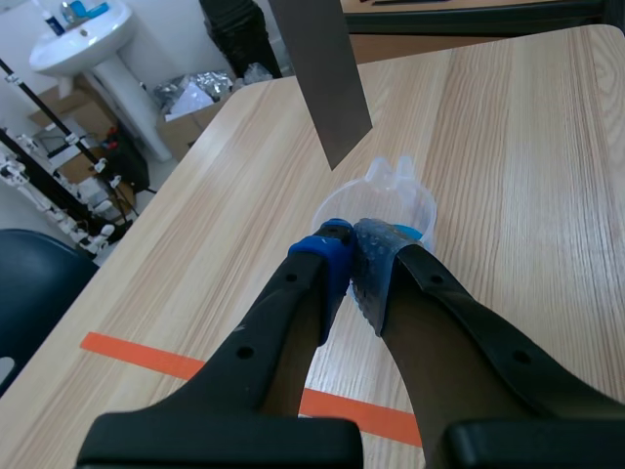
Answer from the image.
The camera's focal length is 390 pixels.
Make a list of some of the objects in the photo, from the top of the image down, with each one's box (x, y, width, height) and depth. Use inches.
- white pedestal sink: [29, 0, 143, 161], 73.0 in
- black trash bin: [200, 0, 82, 78], 83.7 in
- silver plastic bag: [152, 70, 80, 43], 86.8 in
- cardboard box: [29, 77, 88, 64], 84.4 in
- cardboard box: [157, 95, 74, 66], 86.5 in
- cardboard box: [58, 148, 46, 37], 78.5 in
- clear plastic cup: [312, 156, 125, 98], 12.4 in
- dark blue chair: [0, 230, 98, 167], 22.1 in
- orange tape strip: [81, 332, 341, 115], 10.7 in

